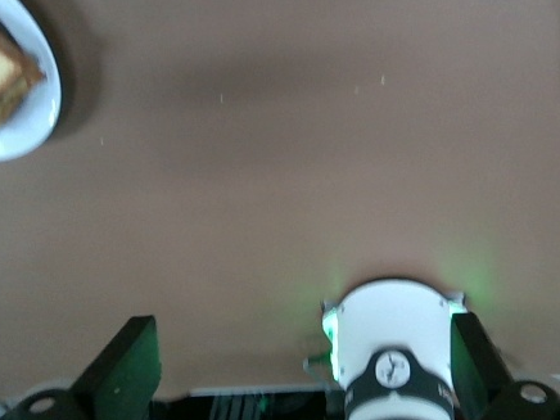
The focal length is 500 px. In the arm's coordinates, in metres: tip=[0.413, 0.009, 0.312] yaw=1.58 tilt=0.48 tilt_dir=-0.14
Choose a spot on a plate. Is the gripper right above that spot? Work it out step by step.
Plate: at (31, 125)
Spot straight below the gripper: (348, 4)
Gap right in the image ≈ -0.304 m
Gap up in the image ≈ -0.110 m
Image right, in the arm's axes = (cos(yaw), sin(yaw)) = (cos(1.58), sin(1.58)) = (-0.009, 1.000)
Image up, in the arm's axes = (-sin(yaw), cos(yaw)) = (-1.000, -0.009)
Move = gap right × image right + gap up × image up = -0.304 × (-0.009, 1.000) + (-0.110) × (-1.000, -0.009) = (0.113, -0.303) m
New position = tip + move = (0.413, 0.009) + (0.113, -0.303) = (0.526, -0.294) m
Length of the move = √(0.113² + (-0.303)²) = 0.323 m
Lined up (within 0.02 m)? 0.323 ≥ 0.02, so no
